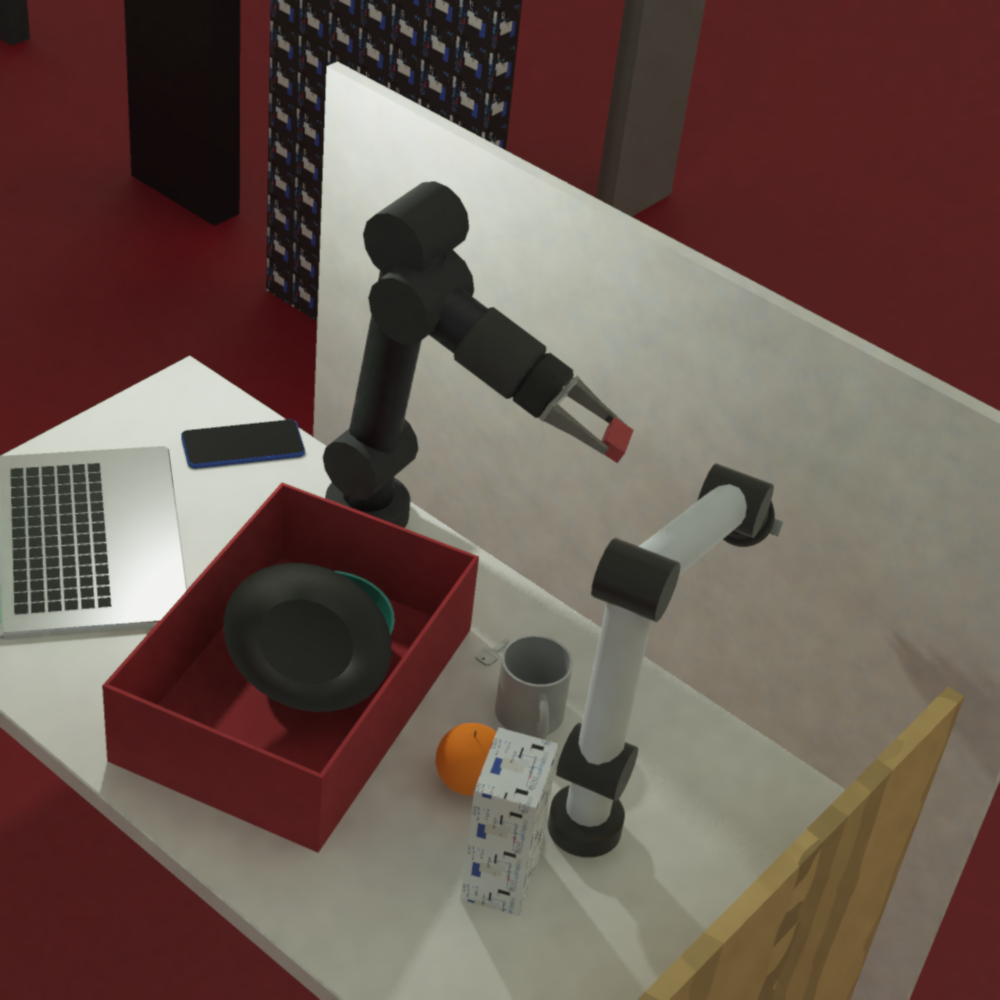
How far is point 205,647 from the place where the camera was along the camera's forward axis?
2.15m

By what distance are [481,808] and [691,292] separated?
751mm

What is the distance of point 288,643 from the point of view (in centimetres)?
205.1

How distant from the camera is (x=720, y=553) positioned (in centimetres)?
243.0

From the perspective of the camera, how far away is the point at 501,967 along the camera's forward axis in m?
1.86

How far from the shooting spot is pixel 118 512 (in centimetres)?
229.5

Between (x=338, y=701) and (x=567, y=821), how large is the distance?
0.922 ft

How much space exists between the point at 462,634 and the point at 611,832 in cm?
34.1

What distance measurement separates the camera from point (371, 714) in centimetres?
195.0

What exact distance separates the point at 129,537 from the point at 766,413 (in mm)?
793

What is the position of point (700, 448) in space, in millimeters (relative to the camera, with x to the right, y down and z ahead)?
(256, -66, 2366)

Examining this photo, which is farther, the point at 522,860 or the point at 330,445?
the point at 330,445

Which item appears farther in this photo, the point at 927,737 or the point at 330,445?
the point at 330,445

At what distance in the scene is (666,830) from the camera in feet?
6.59

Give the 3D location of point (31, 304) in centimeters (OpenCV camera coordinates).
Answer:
(-101.9, -42.5, 402.6)

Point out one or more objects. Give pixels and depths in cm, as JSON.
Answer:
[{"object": "phone", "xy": [242, 443], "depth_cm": 242.4}, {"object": "box", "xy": [508, 821], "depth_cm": 181.7}]

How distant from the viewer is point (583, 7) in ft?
17.63

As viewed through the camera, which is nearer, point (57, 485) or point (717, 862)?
point (717, 862)
